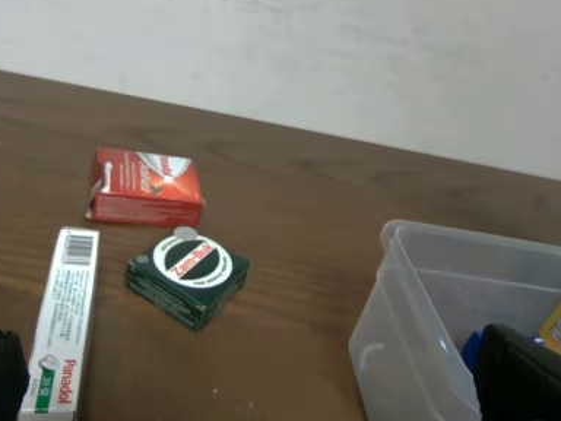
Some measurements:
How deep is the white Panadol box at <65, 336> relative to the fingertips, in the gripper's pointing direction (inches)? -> 3.9 in or so.
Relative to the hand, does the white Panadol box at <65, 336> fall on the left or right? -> I'm going with left.
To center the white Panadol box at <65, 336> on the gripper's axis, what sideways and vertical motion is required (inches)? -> You'd move 3.3 in left and 3.7 in down.
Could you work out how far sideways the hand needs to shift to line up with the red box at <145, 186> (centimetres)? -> 7.6 cm left, more or less.
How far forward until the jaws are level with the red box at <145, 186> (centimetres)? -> Still 27.4 cm.
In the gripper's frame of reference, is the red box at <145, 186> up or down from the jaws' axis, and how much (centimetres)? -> Move 9.9 cm down.
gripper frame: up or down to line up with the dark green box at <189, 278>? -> It's down.
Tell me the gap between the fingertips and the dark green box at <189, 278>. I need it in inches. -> roughly 8.9 in
